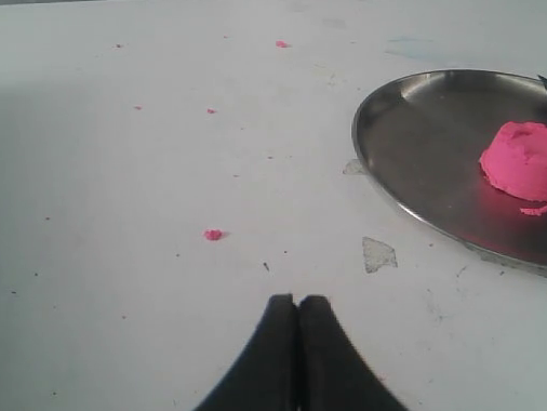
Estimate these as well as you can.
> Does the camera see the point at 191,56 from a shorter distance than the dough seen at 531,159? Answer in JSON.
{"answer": false}
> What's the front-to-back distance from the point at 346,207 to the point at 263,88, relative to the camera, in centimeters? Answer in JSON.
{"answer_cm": 13.2}
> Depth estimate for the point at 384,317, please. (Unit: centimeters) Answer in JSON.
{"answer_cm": 30.0}
